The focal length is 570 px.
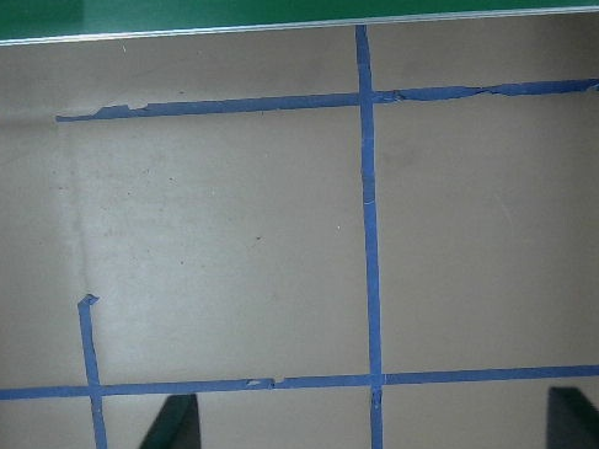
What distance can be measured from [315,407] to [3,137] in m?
0.35

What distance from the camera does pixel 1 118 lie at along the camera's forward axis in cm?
46.9

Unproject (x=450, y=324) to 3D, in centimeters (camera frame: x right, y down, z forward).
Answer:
(12.9, 8.5, 48.2)

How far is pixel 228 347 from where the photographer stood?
500mm

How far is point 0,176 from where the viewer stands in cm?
48.0

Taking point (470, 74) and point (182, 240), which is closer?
point (470, 74)

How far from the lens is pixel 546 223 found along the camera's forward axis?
0.46 metres

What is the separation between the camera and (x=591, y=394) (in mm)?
487

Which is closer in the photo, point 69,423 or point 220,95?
point 220,95

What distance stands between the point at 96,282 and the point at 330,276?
0.649 feet

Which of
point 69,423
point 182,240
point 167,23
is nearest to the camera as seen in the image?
point 167,23

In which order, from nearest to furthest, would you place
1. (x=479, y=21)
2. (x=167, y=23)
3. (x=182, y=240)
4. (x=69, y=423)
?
(x=167, y=23) → (x=479, y=21) → (x=182, y=240) → (x=69, y=423)

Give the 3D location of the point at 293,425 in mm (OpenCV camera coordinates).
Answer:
(-5, 176, 511)

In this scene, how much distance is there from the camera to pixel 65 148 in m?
0.47

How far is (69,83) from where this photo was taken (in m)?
0.46

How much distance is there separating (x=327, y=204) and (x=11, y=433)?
13.83 inches

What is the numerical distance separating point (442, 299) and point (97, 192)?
0.984 ft

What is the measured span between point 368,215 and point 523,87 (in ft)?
0.52

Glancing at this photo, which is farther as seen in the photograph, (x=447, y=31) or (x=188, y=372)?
(x=188, y=372)

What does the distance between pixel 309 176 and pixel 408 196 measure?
8.3 centimetres

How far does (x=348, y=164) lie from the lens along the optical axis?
1.505 ft

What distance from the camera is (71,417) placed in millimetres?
523

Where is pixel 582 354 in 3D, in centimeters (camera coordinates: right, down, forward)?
(24.2, 11.2, 48.0)
